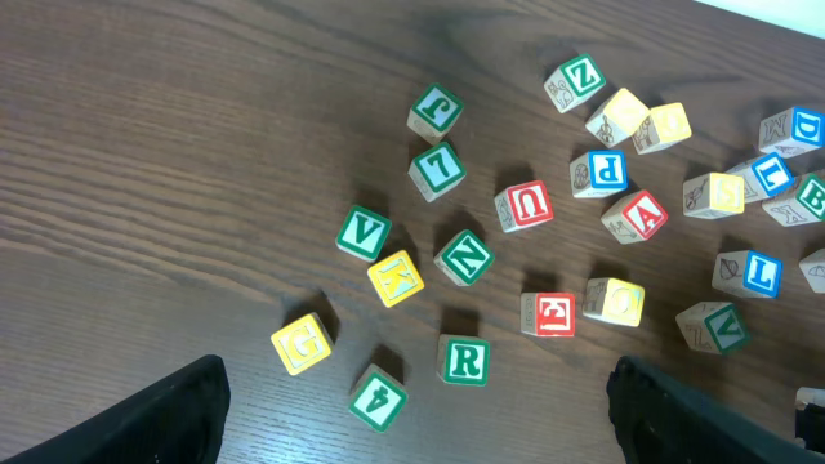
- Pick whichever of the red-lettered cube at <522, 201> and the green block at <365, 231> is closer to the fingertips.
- The green block.
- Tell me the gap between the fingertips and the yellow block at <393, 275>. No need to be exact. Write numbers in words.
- Eight inches.
